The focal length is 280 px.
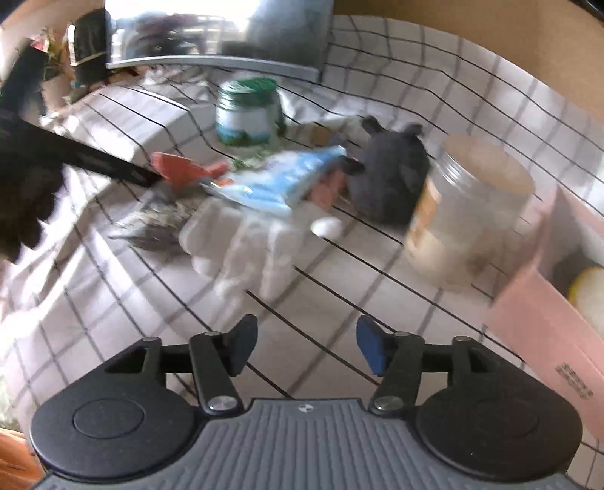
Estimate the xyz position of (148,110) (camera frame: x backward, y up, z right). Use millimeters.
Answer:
(-325, 209, -229)

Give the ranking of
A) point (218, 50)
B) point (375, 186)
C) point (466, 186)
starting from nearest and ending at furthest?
point (466, 186)
point (375, 186)
point (218, 50)

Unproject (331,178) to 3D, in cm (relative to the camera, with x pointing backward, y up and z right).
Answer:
(-25.9, 7.1, 2.4)

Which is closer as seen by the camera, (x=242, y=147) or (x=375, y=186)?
(x=375, y=186)

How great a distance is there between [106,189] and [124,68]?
700 mm

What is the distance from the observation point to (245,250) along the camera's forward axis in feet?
0.69

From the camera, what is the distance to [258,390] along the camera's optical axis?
153 millimetres

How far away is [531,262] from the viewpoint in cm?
14.8

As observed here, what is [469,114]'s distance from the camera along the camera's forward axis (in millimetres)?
274

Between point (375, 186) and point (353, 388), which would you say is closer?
point (353, 388)

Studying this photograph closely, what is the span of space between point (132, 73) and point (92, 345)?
880 mm

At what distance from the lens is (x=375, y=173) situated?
0.21m

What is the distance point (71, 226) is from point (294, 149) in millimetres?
272

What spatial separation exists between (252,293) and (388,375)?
0.471 feet

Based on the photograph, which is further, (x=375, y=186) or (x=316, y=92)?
(x=316, y=92)

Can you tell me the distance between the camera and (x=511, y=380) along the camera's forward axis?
0.05 m

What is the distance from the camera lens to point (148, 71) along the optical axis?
1.599 feet

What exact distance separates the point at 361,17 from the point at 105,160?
328 millimetres

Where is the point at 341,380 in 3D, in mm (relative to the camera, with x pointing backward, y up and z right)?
(-160, -78, 22)

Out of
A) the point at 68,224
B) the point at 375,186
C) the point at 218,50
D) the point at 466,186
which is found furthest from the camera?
the point at 218,50

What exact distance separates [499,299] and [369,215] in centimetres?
12.5

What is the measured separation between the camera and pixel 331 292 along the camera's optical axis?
0.661 ft

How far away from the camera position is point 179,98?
33.7cm
